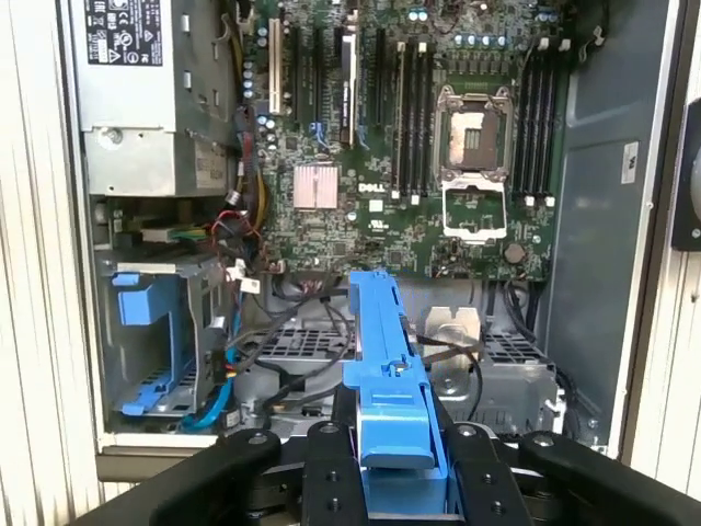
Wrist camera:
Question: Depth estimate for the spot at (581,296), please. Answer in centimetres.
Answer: 40.2 cm.

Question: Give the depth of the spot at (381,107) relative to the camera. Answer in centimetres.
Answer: 43.4 cm.

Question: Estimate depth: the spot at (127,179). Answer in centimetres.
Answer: 30.7 cm.

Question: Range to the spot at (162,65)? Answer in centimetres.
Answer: 29.2 cm.

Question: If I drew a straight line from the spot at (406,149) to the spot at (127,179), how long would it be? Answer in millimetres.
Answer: 262 mm.

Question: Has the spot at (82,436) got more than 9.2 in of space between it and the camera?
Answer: Yep.

